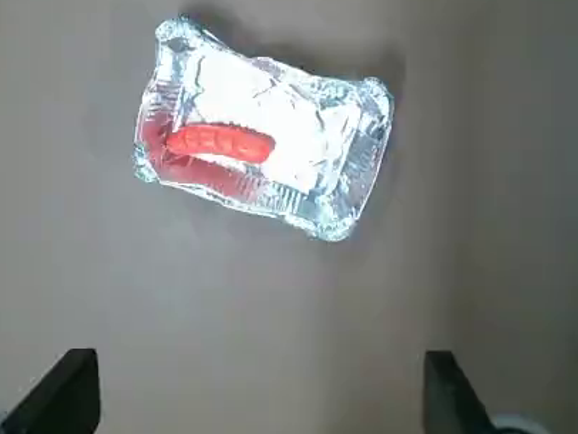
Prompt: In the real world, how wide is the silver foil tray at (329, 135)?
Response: 14.2 centimetres

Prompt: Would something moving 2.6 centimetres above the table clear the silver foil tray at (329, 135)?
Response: no

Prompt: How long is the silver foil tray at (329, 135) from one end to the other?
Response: 22.9 centimetres

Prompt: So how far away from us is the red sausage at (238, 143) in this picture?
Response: 53.3 centimetres

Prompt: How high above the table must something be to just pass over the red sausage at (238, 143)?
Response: 2.0 centimetres

